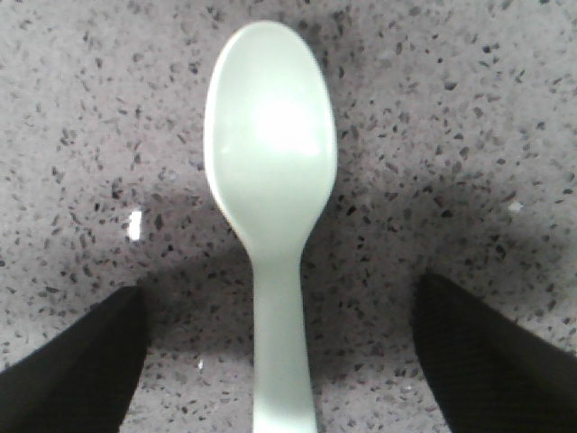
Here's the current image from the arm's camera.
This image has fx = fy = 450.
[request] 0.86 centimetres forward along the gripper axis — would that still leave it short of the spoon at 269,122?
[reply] Yes.
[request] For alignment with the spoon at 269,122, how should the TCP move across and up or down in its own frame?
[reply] 0.2 centimetres left, 4.7 centimetres up.
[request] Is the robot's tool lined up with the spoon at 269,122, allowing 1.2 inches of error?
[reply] No.
